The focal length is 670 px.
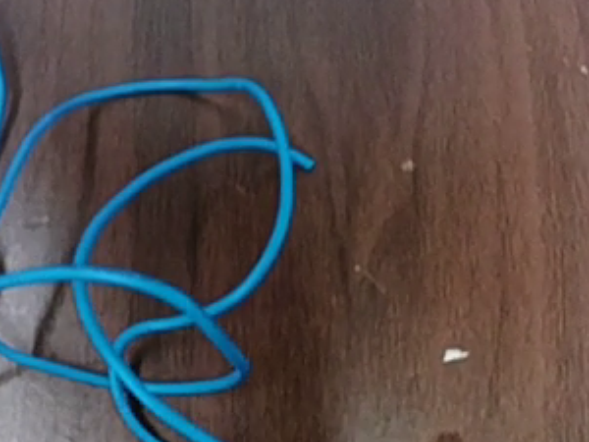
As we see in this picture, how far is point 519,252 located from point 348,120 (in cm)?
4.3

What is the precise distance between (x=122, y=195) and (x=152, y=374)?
0.116 ft

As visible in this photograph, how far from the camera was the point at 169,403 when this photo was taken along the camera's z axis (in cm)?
11.8

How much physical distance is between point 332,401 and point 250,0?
0.09m

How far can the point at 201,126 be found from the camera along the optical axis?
0.13 meters

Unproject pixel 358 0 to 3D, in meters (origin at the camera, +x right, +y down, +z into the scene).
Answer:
(0.014, -0.049, 0.142)

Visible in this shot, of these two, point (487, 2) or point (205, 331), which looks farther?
point (487, 2)

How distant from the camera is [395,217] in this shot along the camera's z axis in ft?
0.42

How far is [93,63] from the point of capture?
0.14 m

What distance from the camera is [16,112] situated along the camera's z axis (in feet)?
0.44

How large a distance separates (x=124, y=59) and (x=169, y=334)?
0.06m

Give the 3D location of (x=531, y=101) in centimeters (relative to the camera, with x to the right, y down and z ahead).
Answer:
(5.1, -2.5, 13.6)

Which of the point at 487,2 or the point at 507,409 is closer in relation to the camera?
the point at 507,409

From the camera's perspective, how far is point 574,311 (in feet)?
0.41

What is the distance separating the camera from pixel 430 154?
132 millimetres

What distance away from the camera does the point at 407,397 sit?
0.12 metres

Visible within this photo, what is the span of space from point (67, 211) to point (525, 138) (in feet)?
0.31

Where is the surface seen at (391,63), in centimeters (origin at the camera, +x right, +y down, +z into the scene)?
(2.1, -3.3, 13.8)

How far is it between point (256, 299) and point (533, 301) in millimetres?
53

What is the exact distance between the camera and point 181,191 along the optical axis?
129mm

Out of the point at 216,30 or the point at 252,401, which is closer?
the point at 252,401
